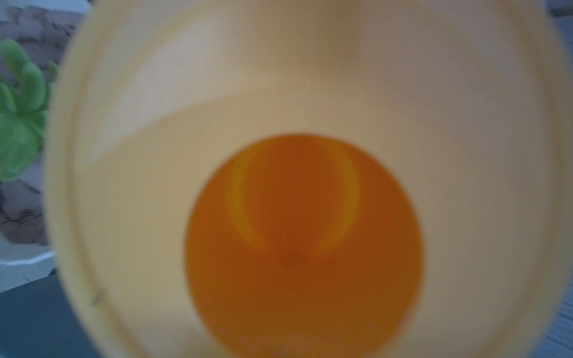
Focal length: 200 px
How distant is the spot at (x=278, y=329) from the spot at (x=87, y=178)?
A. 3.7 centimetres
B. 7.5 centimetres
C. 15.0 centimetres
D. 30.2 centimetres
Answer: B. 7.5 centimetres
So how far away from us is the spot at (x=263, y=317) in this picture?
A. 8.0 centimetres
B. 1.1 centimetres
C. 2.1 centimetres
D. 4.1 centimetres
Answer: A. 8.0 centimetres
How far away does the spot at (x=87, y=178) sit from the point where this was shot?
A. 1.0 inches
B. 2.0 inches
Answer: B. 2.0 inches
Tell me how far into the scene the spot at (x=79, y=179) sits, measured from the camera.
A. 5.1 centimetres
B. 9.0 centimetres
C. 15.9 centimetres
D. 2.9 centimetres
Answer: A. 5.1 centimetres
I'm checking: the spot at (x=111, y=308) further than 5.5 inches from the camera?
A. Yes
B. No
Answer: B. No
